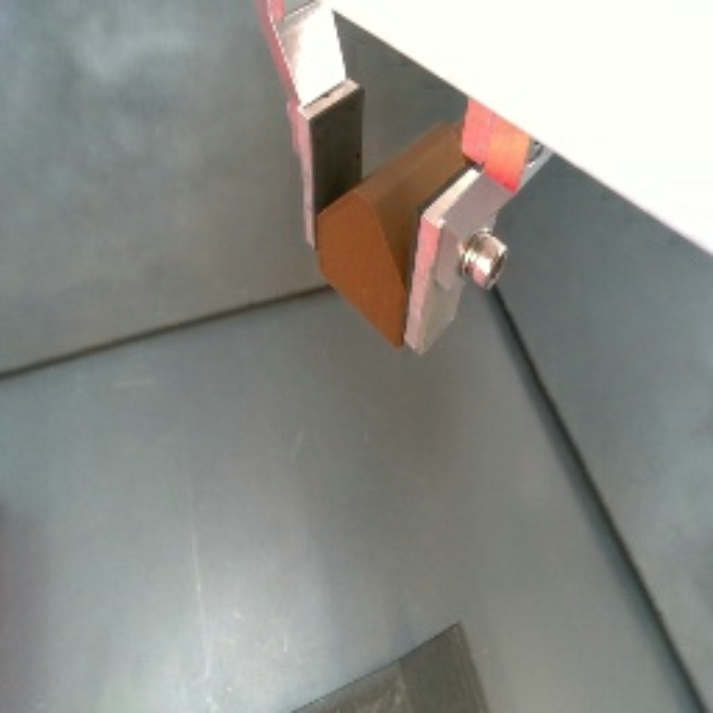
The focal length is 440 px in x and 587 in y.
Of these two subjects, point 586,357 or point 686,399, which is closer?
point 686,399

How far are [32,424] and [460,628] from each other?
0.952 feet

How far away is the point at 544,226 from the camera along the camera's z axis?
330 mm

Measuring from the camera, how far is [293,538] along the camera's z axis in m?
0.267

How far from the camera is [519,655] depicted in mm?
243

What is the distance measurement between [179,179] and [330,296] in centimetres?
12.7

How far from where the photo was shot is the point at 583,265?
12.04 inches

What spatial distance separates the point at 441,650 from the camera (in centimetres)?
21.7

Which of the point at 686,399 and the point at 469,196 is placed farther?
the point at 686,399

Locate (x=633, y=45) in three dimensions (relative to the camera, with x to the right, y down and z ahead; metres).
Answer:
(0.038, -0.031, 0.058)

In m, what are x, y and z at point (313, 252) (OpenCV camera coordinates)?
(-0.027, -0.062, 0.338)

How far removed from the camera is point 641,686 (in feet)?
0.784

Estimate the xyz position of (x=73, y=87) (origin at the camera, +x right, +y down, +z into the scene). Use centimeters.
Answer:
(-17.9, -13.4, 28.2)

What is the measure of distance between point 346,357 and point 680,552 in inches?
8.73

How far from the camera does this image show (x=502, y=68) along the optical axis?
7.4cm

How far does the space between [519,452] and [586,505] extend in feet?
0.156

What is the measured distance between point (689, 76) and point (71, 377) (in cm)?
35.4

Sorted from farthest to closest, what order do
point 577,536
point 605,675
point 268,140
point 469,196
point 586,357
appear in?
1. point 268,140
2. point 586,357
3. point 577,536
4. point 605,675
5. point 469,196

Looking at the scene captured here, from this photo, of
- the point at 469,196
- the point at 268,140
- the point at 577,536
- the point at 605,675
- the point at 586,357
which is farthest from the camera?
the point at 268,140

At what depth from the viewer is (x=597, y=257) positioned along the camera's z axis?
0.300m

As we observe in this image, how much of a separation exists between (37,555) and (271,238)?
21.4cm

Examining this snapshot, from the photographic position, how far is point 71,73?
0.922ft

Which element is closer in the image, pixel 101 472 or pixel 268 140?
pixel 101 472
